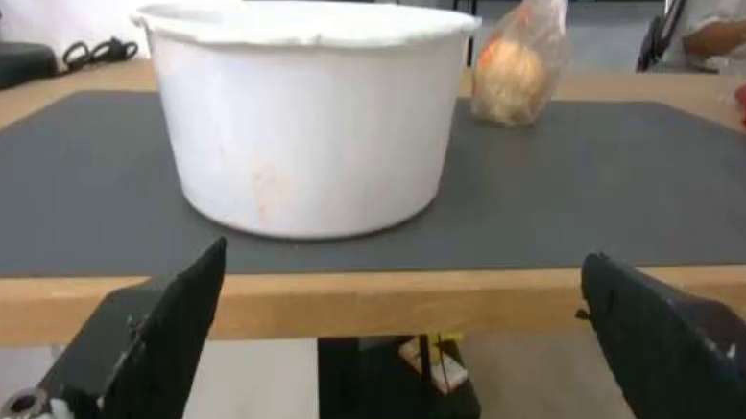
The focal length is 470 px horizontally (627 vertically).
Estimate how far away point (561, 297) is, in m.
0.280
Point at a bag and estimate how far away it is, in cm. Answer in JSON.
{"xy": [521, 61], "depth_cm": 49.2}
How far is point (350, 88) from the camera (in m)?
0.252
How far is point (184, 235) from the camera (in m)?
0.302
